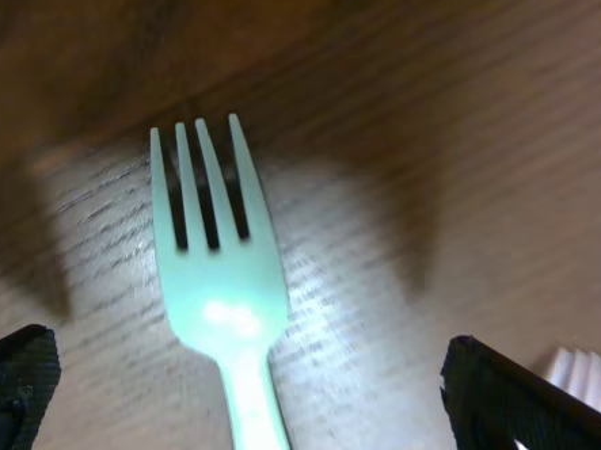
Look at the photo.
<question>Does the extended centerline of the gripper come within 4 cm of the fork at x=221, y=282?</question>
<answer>yes</answer>
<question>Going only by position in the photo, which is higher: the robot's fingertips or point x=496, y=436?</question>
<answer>the robot's fingertips</answer>
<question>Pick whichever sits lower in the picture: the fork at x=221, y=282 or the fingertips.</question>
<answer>the fingertips</answer>
